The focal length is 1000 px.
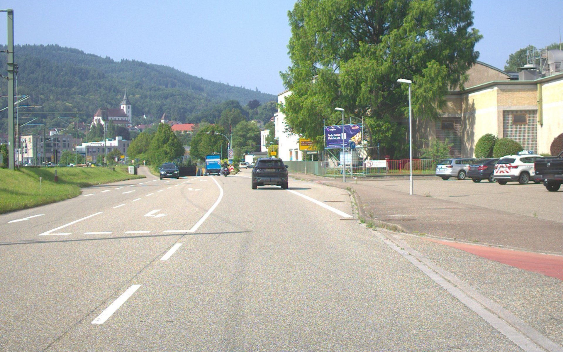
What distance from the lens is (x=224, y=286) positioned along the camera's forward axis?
12331 mm

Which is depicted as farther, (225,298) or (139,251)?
(139,251)

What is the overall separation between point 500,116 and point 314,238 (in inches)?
2368

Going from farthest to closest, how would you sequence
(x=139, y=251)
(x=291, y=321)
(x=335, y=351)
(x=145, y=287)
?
(x=139, y=251)
(x=145, y=287)
(x=291, y=321)
(x=335, y=351)

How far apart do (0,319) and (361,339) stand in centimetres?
356

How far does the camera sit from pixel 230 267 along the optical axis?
14323 millimetres

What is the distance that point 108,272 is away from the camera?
45.1ft

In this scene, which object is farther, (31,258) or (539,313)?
(31,258)

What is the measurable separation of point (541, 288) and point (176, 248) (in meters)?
7.46

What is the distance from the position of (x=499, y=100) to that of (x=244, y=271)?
65.8 meters

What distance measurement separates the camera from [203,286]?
12204 millimetres

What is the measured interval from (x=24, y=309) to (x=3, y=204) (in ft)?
77.0

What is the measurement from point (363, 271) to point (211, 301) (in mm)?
3557

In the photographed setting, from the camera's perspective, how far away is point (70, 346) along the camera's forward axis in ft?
27.1

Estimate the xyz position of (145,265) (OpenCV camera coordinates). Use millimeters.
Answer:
(-1945, 1343, 14606)

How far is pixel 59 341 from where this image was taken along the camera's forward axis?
28.1 ft

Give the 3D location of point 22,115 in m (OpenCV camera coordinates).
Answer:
(-16.22, -3.58, 63.28)

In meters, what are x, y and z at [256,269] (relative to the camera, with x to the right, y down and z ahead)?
(-0.32, 1.36, 14.17)

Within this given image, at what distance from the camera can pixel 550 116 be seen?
74.6 m

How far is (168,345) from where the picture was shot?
8402 mm

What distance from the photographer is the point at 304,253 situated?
1639 cm

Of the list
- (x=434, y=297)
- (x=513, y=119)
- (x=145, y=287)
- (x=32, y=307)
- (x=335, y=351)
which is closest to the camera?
(x=335, y=351)

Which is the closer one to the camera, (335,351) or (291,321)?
(335,351)
